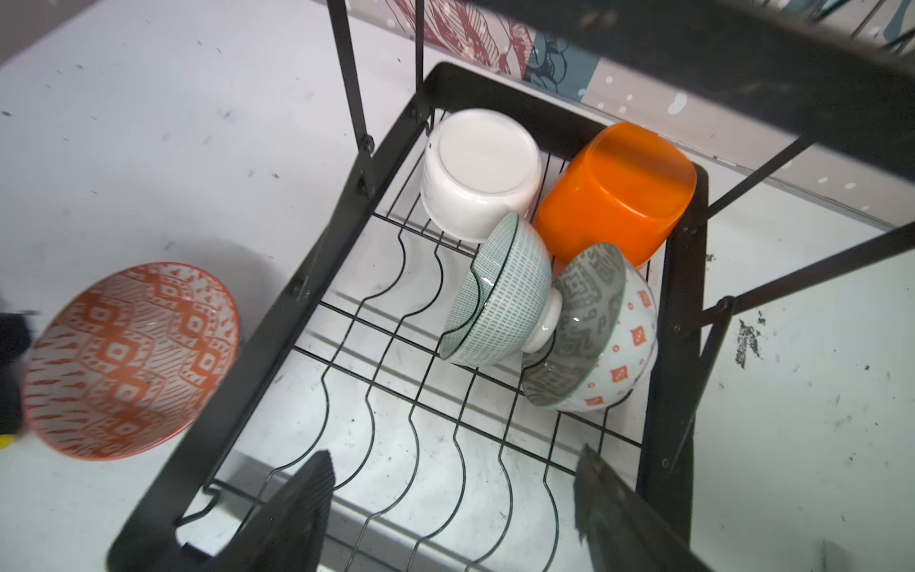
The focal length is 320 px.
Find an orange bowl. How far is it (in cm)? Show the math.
Pixel: (621, 195)
Edges: (567, 169), (665, 238)
Apparent span = √((665 − 567)² + (238 − 169)²) = 120 px
Real span ≈ 9.0 cm
Depth = focal length × real span / apparent span = 320 × 9.0 / 120 = 24.0 cm
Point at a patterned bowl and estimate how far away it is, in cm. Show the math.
Pixel: (605, 358)
Edges: (566, 410), (628, 262)
Apparent span = √((628 − 566)² + (410 − 262)²) = 160 px
Real span ≈ 9.0 cm
Depth = focal length × real span / apparent span = 320 × 9.0 / 160 = 18.0 cm
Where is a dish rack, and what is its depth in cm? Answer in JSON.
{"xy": [478, 505], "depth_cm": 23.3}
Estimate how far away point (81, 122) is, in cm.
32.8
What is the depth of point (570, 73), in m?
0.43
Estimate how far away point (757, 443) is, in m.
0.28
